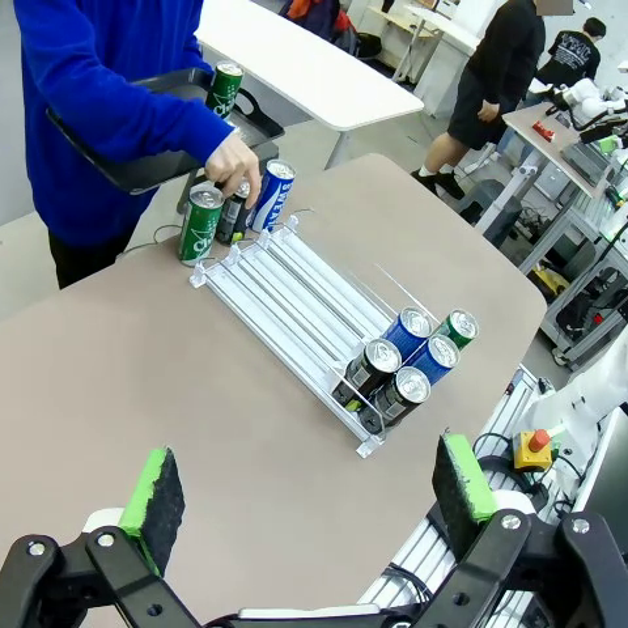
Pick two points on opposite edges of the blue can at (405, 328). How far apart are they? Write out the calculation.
Physical size ~ 4.9 cm
Edge pixels: (396, 319), (421, 344)
Size in pixels = sqrt((421 - 396)**2 + (344 - 319)**2) = 35 px
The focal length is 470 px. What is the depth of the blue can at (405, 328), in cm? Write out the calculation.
Depth = focal length * physical size / size in pixels = 470 * 4.9 / 35 = 65.8 cm
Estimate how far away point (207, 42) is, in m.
1.342
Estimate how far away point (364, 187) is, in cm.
104.7
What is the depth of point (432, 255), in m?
0.978
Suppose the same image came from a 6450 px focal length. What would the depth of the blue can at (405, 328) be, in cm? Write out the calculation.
Depth = focal length * physical size / size in pixels = 6450 * 4.9 / 35 = 903.0 cm
